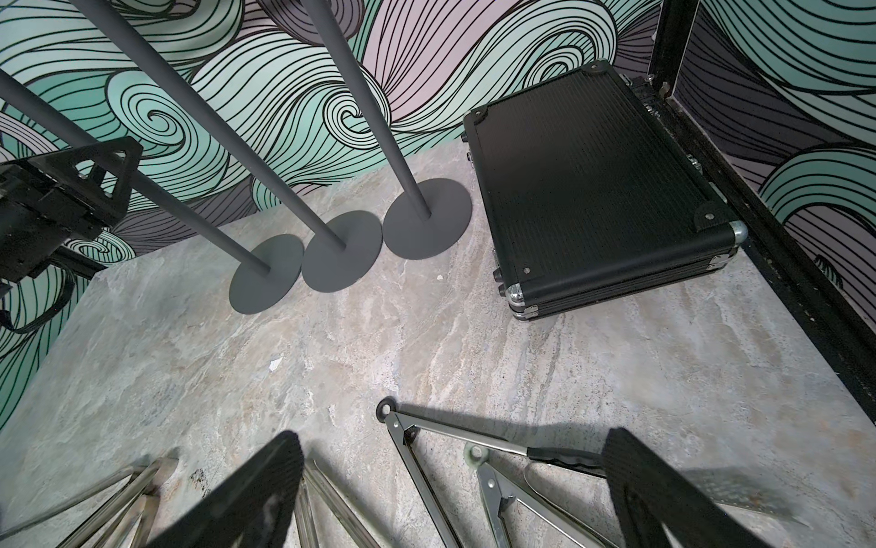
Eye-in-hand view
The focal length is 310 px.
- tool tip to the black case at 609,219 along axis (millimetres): 233
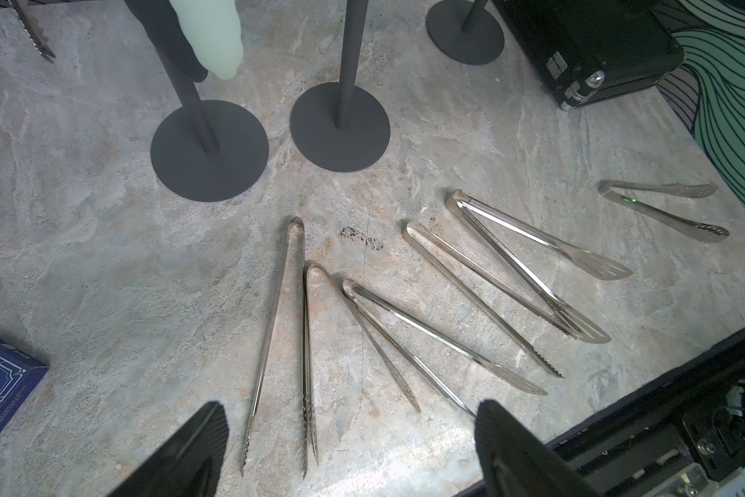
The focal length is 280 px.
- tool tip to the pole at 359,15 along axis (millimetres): 256
